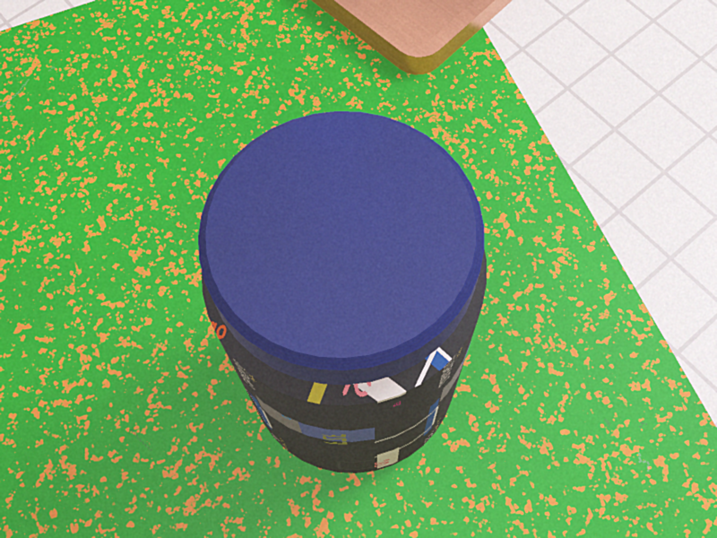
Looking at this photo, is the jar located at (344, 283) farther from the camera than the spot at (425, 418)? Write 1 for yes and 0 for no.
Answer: 0
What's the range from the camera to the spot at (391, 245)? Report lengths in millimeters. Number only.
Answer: 179
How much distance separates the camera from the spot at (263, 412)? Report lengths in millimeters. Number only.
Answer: 232
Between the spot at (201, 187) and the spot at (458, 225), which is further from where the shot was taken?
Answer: spot at (201, 187)
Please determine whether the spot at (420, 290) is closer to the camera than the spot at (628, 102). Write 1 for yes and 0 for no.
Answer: 1
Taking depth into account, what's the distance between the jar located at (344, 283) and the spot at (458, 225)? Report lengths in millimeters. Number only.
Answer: 28
